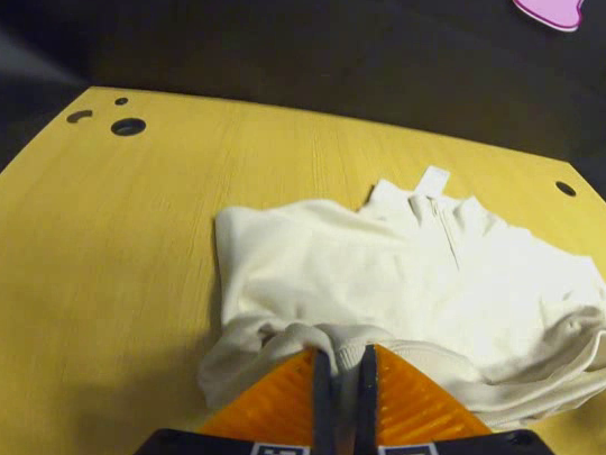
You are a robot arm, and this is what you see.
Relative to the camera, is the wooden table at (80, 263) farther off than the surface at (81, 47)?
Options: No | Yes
No
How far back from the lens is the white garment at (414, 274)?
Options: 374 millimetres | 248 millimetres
374 millimetres
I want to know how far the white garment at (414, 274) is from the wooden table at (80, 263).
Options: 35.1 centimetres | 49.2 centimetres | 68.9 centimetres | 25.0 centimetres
35.1 centimetres
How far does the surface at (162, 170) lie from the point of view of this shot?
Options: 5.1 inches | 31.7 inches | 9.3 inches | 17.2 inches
17.2 inches
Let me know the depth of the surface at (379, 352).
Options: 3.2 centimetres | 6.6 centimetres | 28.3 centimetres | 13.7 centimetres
13.7 centimetres
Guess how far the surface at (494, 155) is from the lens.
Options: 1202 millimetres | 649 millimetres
649 millimetres
